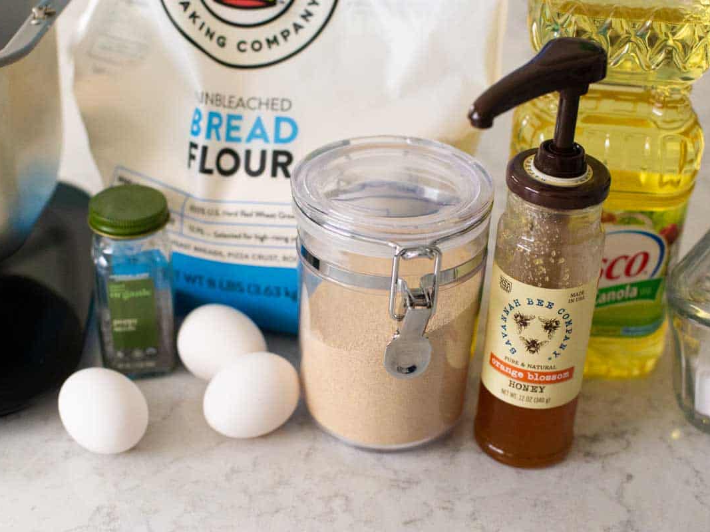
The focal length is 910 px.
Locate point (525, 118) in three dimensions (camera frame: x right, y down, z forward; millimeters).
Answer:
(148, -128, 797)

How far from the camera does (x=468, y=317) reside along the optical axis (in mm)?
707

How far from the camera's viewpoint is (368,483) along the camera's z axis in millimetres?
705

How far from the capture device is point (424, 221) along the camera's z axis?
0.64 metres

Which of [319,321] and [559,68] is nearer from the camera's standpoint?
[559,68]

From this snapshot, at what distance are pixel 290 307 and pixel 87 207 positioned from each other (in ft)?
0.84

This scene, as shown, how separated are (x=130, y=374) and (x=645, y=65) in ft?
1.65

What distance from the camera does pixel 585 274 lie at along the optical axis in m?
0.65

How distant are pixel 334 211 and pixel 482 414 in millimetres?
213

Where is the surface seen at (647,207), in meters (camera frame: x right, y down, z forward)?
(0.24, -0.05, 0.74)

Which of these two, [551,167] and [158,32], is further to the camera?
[158,32]

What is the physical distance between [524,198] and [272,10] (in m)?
0.30

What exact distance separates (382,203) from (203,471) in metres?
0.25

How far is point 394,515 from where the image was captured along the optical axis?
26.7 inches

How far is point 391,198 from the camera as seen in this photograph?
0.74 m

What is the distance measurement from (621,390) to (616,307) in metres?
0.08

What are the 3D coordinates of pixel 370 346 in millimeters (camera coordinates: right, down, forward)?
(12, 60, 681)

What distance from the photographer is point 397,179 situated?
743mm

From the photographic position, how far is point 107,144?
858mm

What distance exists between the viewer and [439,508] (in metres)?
0.68
